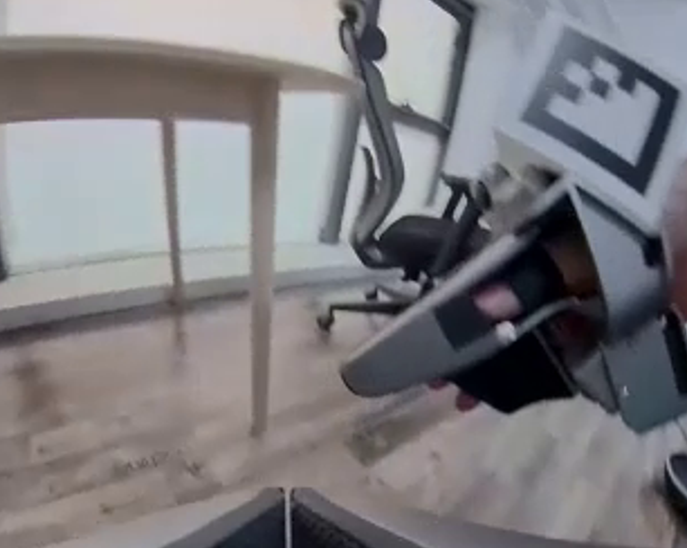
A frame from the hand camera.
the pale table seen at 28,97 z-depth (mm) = 274
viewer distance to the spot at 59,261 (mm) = 1135
